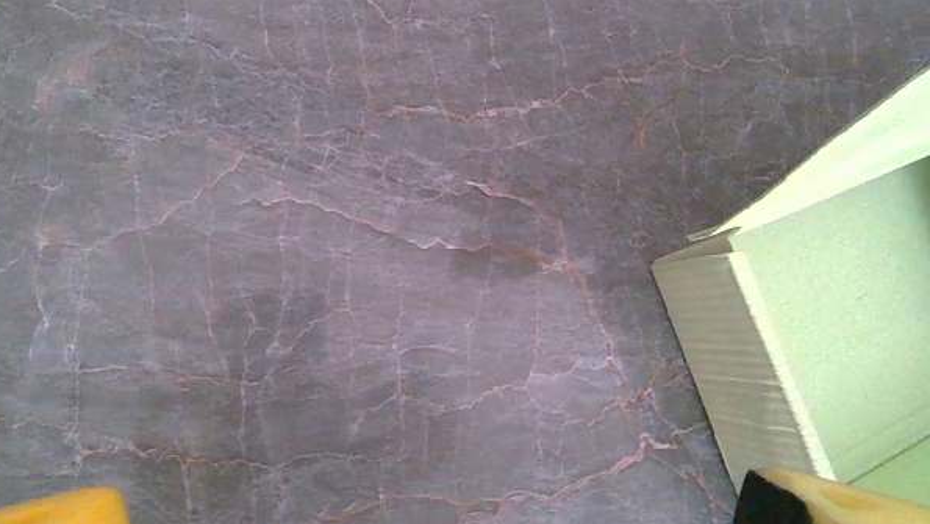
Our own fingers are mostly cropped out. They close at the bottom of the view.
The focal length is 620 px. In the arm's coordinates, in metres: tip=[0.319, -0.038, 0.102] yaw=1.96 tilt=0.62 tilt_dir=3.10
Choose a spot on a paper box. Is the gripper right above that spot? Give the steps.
Paper box: at (799, 301)
Spot straight below the gripper: (346, 425)
Offset right in the picture ≈ 0.165 m
Offset up in the picture ≈ 0.036 m
Picture right, in the arm's axes = (cos(yaw), sin(yaw)) = (cos(1.96), sin(1.96)) = (-0.379, 0.925)
Picture up, in the arm's axes = (-sin(yaw), cos(yaw)) = (-0.925, -0.379)
Move = offset right · picture right + offset up · picture up = 0.165 · (-0.379, 0.925) + 0.036 · (-0.925, -0.379) = (-0.096, 0.139) m
Goal = tip + move = (0.319, -0.038) + (-0.096, 0.139) = (0.223, 0.101) m
Distance to move = √((-0.096)² + 0.139²) = 0.169 m
Lined up (within 0.02 m)? 0.169 ≥ 0.02, so no
